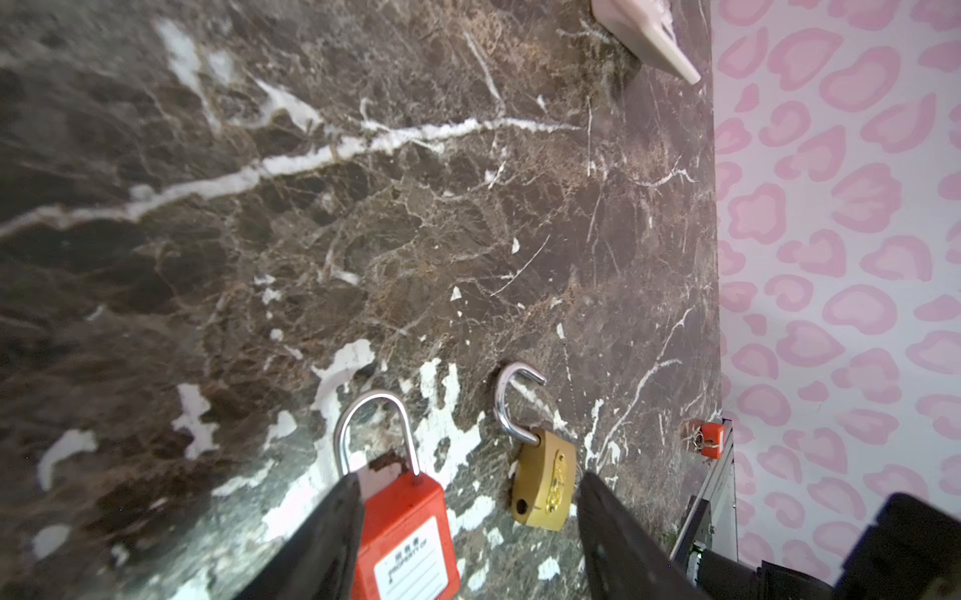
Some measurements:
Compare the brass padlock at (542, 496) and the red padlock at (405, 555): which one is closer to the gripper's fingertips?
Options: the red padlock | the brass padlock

the red padlock

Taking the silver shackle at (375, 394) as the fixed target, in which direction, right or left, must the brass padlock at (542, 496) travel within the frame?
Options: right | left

left

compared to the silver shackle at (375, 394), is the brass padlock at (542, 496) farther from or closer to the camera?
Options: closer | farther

farther

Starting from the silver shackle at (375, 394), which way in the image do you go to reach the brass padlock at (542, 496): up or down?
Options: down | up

down

